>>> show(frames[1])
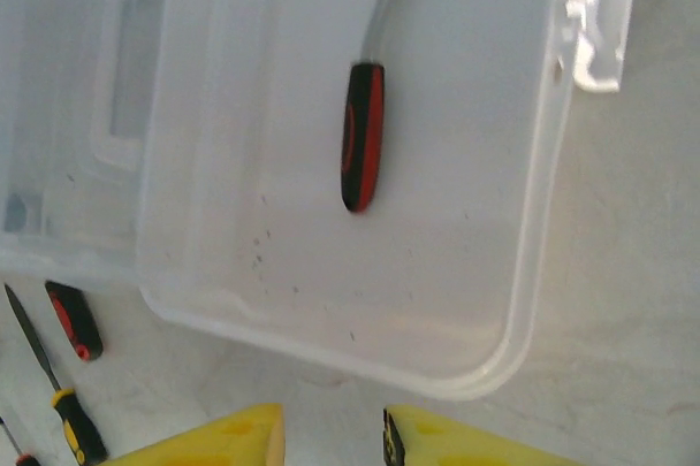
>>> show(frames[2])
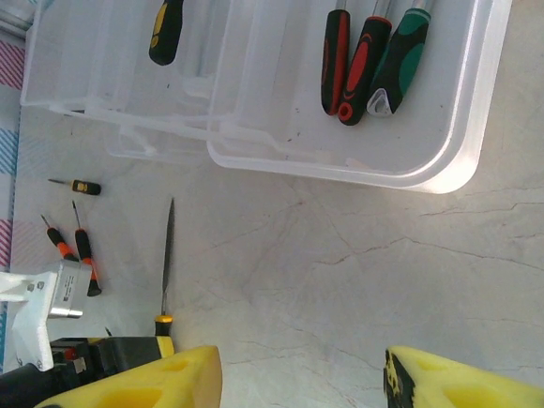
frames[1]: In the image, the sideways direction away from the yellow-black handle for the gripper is right.
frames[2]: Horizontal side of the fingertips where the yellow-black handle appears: left
